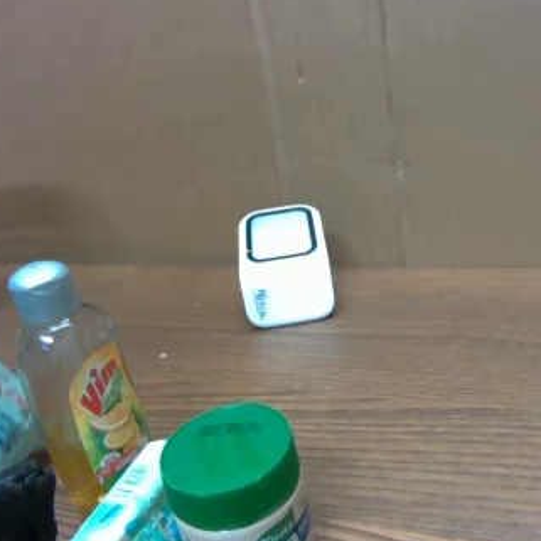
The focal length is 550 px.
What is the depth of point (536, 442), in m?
0.363
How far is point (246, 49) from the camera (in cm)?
60.3
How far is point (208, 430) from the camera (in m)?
0.283
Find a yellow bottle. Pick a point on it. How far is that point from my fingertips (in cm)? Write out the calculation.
Where the fingertips would meet: pixel (346, 493), depth ≈ 9.5 cm
Yellow bottle: pixel (85, 398), depth ≈ 30.9 cm
Ahead = object depth − fingertip depth = 30.9 − 9.5 = 21.4 cm
Right of the fingertips ≈ -14.9 cm
Down from the fingertips ≈ 2.5 cm
Straight-line distance = √(ahead² + right² + down²) = √(21.4² + (-14.9)² + 2.5²) = 26.2 cm
